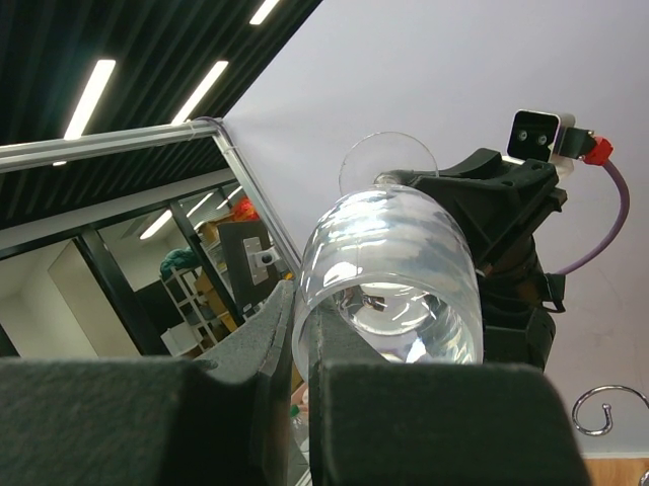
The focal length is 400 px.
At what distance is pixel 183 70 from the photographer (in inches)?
105.78

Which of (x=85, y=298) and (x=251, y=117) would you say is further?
(x=85, y=298)

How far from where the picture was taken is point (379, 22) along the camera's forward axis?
26.47 inches

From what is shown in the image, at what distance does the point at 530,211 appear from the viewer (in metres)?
0.284

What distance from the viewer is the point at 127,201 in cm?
412.1

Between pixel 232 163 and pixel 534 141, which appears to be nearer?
pixel 534 141

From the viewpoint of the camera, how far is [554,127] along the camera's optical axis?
1.030 ft

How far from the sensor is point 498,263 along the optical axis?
291mm

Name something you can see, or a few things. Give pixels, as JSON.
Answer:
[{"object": "wine glass", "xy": [395, 273]}]

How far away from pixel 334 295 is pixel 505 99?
60.6 cm

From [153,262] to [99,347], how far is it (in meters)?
1.023

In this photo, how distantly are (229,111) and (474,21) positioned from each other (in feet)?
1.854

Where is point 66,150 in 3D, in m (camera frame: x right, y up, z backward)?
(-0.448, 0.158, -0.686)

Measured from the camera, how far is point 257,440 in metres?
0.058

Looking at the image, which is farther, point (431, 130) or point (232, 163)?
point (232, 163)

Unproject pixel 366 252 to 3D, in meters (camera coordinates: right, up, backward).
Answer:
(0.015, -0.004, -0.129)

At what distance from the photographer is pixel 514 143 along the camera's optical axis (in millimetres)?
341

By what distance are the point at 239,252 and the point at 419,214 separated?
816mm
